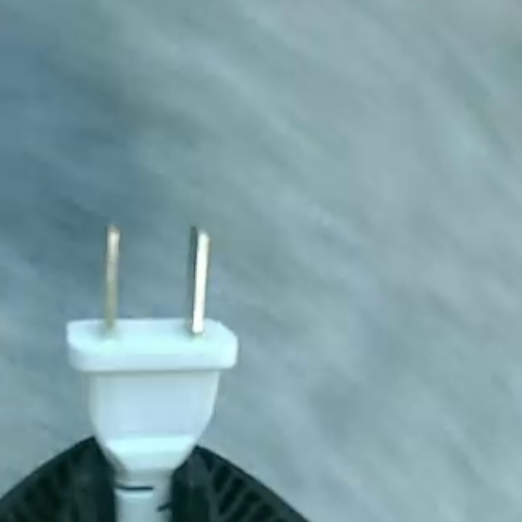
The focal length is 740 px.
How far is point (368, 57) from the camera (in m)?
0.198
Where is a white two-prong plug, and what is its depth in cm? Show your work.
Location: (152, 371)
Edges: (89, 407), (221, 376)
Span in pixels = √((221 - 89)² + (407 - 376)²) = 136 px
Real span ≈ 2.2 cm
Depth = focal length × real span / span in pixels = 740 × 2.2 / 136 = 12.0 cm
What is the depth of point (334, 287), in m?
0.198
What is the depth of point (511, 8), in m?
0.198
